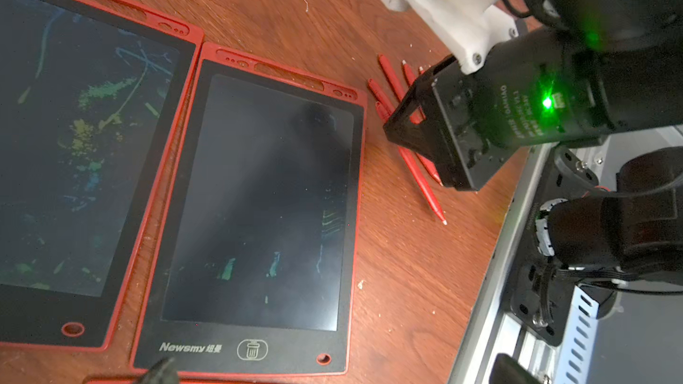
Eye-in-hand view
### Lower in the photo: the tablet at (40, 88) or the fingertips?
the fingertips

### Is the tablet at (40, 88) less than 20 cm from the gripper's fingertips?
no

